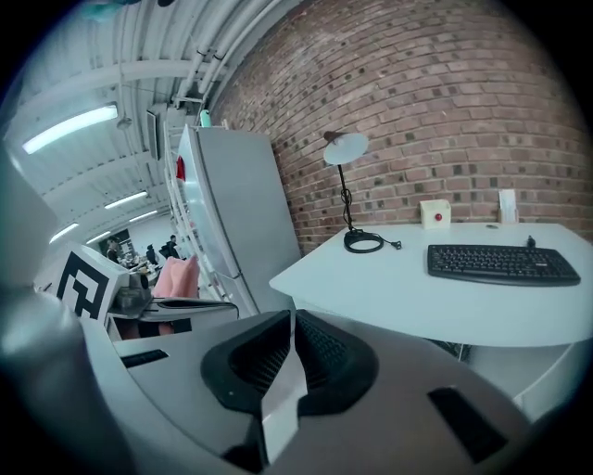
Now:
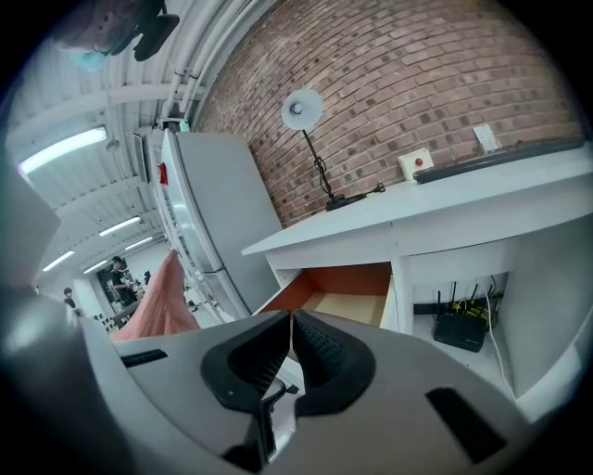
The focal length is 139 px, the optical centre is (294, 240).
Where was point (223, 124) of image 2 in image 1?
[245, 114]
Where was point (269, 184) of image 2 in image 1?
[287, 188]
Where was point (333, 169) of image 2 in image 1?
[355, 193]
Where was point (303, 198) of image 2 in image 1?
[320, 212]
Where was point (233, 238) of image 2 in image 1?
[251, 246]
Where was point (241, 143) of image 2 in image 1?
[264, 142]
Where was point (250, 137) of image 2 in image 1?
[274, 136]
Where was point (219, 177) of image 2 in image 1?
[240, 182]
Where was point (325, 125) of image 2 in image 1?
hidden
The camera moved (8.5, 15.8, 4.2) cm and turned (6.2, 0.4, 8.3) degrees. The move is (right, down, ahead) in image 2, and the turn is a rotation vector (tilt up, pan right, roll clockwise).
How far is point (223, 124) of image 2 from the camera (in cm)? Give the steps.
Match in image 1: (245, 114)
Lens distortion: too large to triangulate
Estimated depth: about 102.2 cm
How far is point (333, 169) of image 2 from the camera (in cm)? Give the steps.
Match in image 1: (355, 193)
Lens distortion: too large to triangulate
Estimated depth: about 68.2 cm
